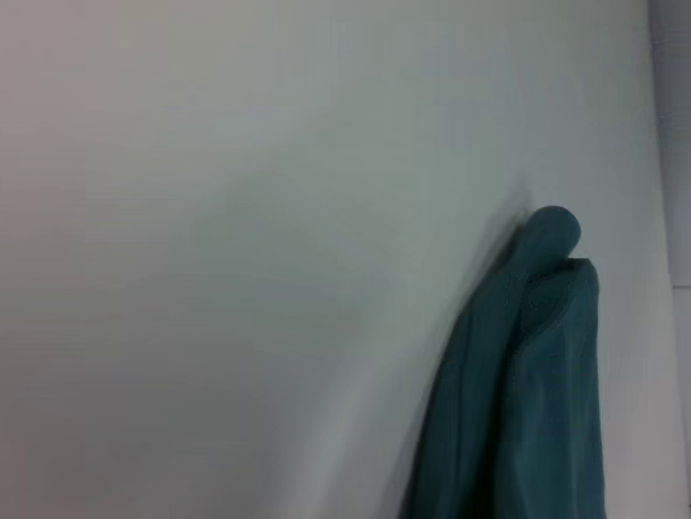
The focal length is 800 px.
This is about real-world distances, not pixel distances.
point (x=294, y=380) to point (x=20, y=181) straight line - 7cm
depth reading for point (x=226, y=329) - 13cm
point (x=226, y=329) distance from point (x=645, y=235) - 70cm
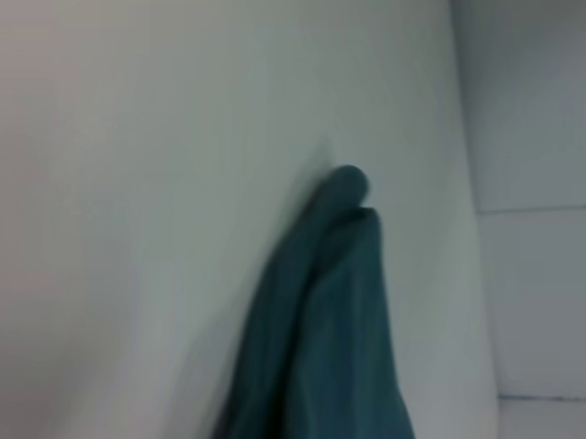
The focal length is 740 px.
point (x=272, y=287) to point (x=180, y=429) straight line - 8cm
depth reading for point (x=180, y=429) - 22cm
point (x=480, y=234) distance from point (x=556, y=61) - 28cm
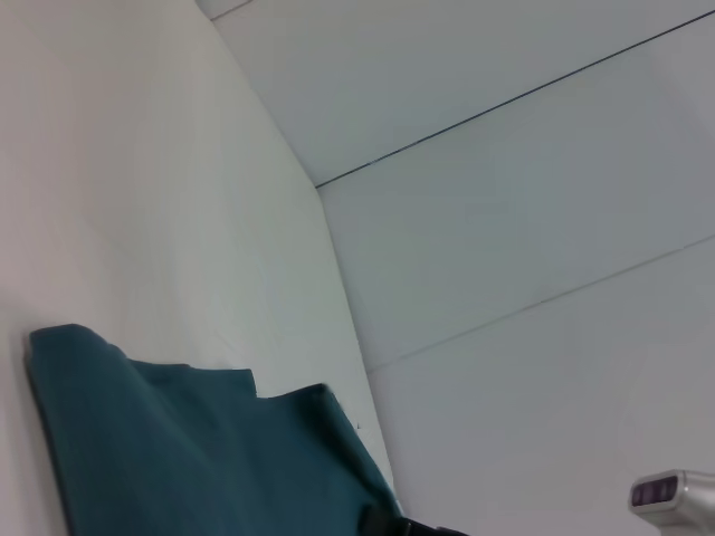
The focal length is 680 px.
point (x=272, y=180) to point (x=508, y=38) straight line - 46cm
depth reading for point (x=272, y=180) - 93cm
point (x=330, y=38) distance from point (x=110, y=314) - 73cm
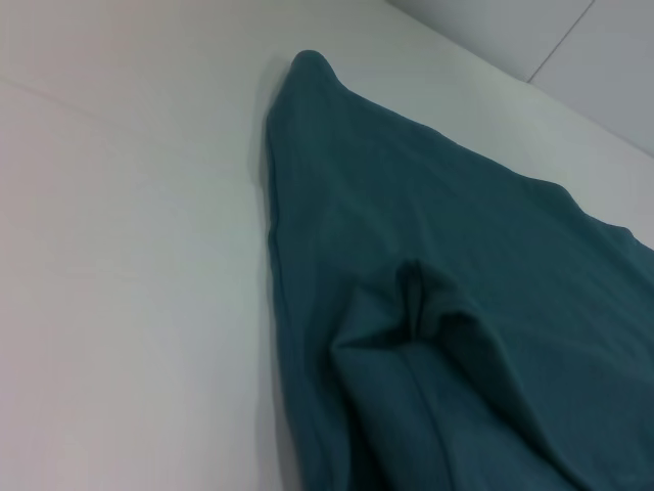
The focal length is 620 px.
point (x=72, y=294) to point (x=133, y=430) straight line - 6cm
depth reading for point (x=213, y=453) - 21cm
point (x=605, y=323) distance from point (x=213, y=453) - 34cm
